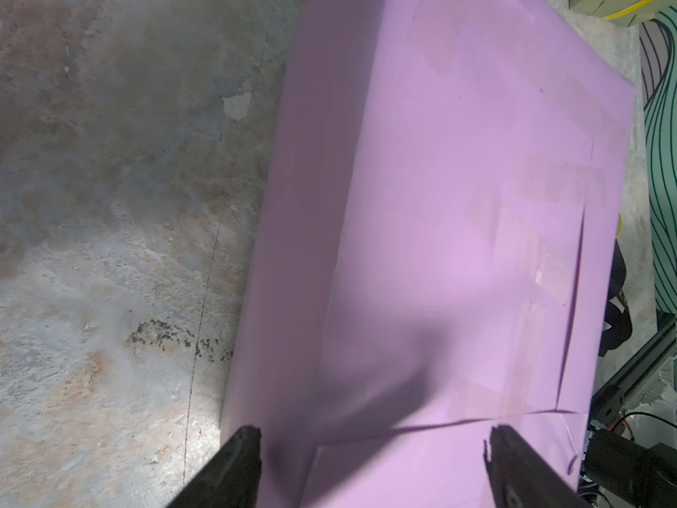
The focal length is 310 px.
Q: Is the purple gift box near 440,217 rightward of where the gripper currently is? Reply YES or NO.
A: YES
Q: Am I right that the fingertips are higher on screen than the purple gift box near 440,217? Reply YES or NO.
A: NO
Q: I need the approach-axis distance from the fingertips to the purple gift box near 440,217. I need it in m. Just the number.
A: 0.037
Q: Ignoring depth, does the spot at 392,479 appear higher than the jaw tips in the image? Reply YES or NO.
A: NO
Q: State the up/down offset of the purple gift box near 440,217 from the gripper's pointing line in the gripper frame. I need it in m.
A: 0.053 up
